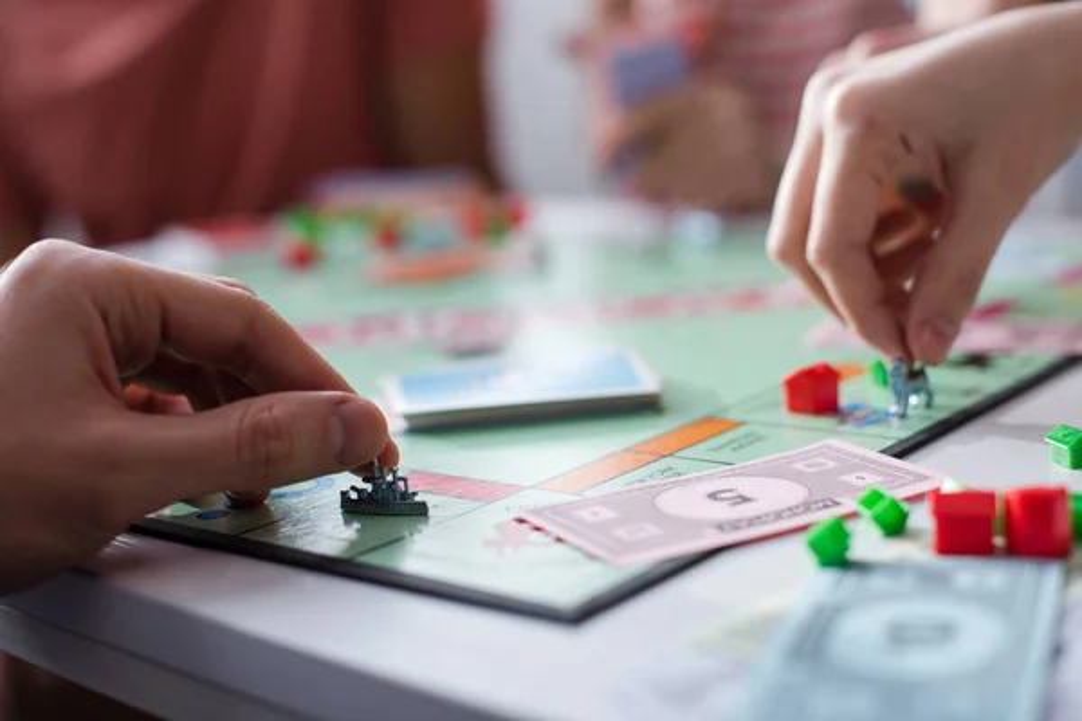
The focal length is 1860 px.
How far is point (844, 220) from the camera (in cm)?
52.6
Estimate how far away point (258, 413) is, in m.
0.447
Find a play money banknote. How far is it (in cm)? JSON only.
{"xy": [727, 501], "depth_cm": 44.9}
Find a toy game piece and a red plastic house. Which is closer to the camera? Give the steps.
Toy game piece: at (383, 496), depth ≈ 46.4 cm
Red plastic house: at (963, 521), depth ≈ 40.8 cm
Depths: 40.8 < 46.4
Answer: red plastic house
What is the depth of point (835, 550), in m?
0.410
